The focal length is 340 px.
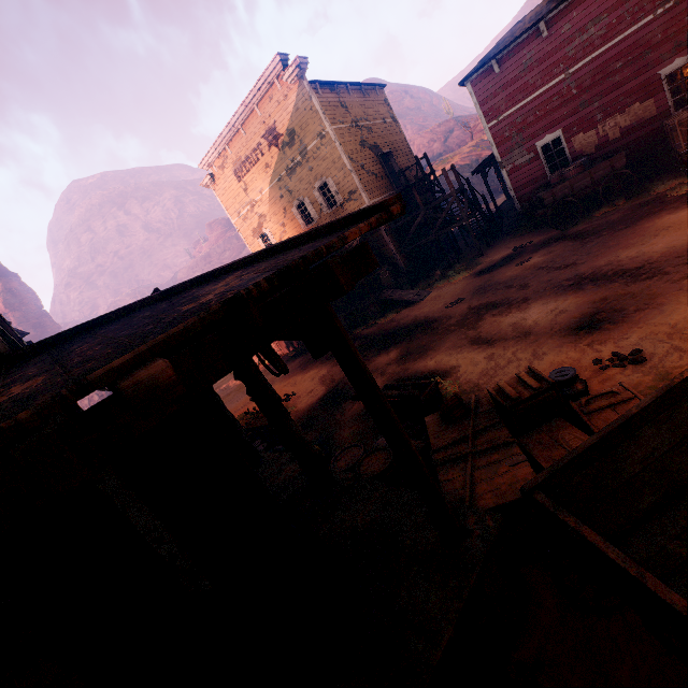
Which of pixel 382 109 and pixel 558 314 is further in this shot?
pixel 382 109

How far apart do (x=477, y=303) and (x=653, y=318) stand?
17.9 ft

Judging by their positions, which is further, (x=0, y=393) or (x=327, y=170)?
(x=327, y=170)

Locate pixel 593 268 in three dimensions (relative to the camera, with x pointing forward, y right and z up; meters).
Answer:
(8.98, 6.52, 1.98)

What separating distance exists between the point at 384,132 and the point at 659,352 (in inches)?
803

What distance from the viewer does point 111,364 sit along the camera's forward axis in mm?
1229

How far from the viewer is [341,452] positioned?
18.3 ft

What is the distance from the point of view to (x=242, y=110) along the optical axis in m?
18.6

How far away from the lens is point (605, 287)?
25.5 feet

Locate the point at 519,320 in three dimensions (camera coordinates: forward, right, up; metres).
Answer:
(8.57, 4.38, 0.58)

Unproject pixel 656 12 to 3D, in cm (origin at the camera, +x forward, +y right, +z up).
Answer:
(1136, 1031, 1095)

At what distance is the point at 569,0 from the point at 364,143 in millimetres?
9638

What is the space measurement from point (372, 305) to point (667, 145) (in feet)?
40.7

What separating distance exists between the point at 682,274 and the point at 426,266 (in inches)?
549

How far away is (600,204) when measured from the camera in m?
13.5

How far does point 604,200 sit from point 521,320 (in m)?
8.14

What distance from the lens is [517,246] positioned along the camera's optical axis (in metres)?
14.9

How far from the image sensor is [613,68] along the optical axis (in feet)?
40.9

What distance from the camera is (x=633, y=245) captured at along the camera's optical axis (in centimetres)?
891

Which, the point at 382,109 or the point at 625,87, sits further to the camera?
the point at 382,109

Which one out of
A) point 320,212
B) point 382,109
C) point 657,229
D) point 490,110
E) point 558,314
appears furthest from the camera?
point 382,109

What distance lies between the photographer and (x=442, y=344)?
32.2ft

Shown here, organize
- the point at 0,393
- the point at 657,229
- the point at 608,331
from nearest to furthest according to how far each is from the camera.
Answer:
the point at 0,393 < the point at 608,331 < the point at 657,229
